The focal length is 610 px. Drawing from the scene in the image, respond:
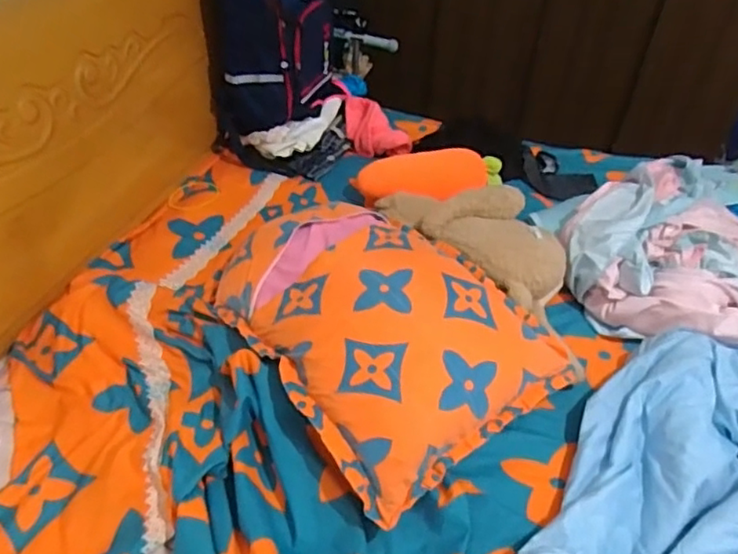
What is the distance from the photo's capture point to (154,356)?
1168mm

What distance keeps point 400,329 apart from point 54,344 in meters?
0.695

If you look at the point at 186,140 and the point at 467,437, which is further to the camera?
the point at 186,140

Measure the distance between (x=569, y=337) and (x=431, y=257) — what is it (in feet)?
1.319

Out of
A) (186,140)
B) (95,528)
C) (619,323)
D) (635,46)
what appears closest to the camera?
(95,528)

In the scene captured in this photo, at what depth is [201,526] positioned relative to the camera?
2.920 ft

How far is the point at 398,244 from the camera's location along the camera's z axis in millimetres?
1129

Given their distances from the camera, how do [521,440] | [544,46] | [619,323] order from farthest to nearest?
[544,46] → [619,323] → [521,440]

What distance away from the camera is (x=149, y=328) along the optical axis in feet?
3.970

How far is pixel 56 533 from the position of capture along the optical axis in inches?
36.32

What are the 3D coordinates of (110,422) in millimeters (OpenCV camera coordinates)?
(-453, 255, 1065)

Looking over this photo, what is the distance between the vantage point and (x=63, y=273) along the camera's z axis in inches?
50.76

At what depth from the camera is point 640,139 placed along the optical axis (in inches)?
95.09

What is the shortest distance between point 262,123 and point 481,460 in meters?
1.023

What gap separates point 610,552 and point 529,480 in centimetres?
15.9

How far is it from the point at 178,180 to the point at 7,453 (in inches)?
32.55

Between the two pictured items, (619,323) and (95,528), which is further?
(619,323)

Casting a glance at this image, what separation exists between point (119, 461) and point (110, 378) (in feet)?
0.614

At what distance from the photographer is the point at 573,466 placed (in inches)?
39.27

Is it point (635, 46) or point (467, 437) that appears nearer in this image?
point (467, 437)

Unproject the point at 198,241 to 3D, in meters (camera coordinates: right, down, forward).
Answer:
(-0.402, -0.084, 1.430)

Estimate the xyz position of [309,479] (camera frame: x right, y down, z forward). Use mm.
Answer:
(-95, 321, 965)

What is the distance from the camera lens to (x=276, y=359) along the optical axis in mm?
1030
